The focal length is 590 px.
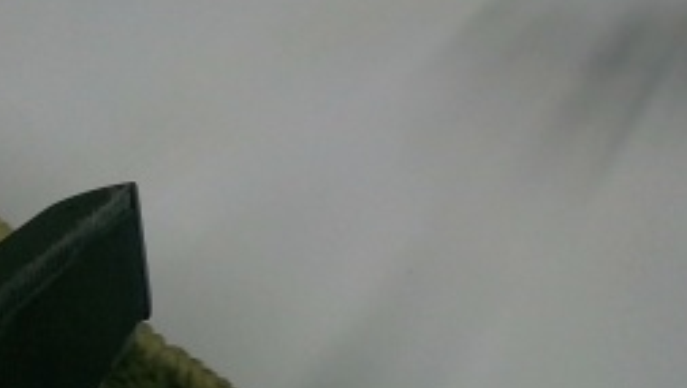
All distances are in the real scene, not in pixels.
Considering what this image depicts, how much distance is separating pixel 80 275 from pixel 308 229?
211mm

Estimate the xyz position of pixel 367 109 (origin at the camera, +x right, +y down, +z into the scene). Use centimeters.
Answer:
(1.4, -4.8, 33.6)

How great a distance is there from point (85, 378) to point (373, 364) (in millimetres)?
186

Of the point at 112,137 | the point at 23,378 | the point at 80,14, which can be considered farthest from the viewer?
the point at 80,14

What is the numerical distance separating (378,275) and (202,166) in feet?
0.344

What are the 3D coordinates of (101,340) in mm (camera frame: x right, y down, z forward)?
(-31, 19, 79)

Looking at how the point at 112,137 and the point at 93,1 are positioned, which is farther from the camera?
the point at 93,1

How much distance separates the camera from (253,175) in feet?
0.984

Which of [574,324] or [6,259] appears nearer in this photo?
[6,259]

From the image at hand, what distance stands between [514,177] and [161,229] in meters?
0.183

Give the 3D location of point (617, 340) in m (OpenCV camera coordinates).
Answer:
(0.126, 0.067, 0.265)

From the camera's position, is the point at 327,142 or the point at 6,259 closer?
the point at 6,259

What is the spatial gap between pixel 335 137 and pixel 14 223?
0.516 ft

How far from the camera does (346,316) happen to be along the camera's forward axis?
0.261 meters

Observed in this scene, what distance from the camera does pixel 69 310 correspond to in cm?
7.1

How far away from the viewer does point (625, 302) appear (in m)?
0.277

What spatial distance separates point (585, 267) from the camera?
287mm

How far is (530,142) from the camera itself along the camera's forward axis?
1.094 ft

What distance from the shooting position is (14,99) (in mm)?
325

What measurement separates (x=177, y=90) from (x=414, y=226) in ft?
0.510

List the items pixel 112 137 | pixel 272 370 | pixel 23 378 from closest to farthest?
1. pixel 23 378
2. pixel 272 370
3. pixel 112 137

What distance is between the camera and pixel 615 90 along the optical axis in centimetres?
37.1

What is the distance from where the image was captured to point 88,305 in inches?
2.96
